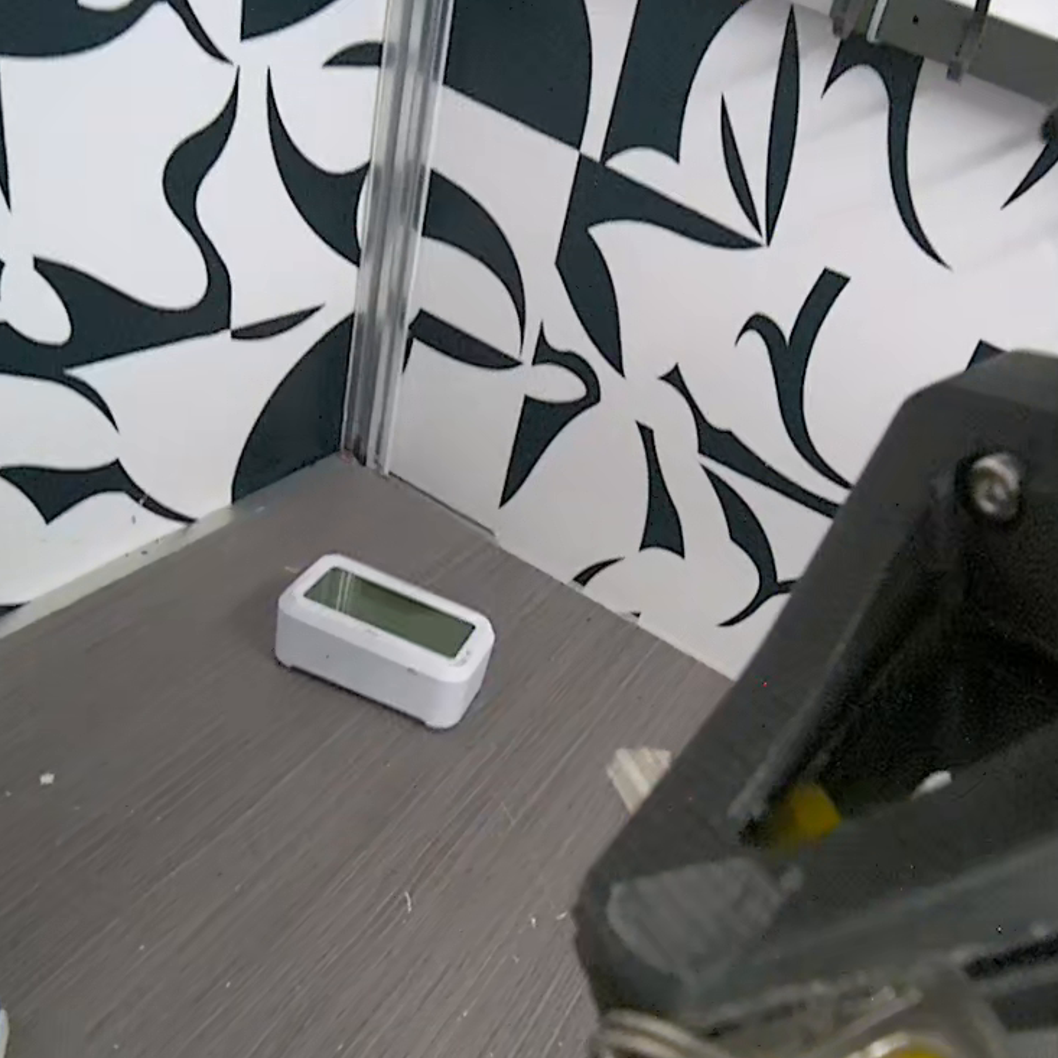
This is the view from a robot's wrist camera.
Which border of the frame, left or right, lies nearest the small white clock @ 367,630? left
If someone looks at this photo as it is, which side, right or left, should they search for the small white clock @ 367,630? left
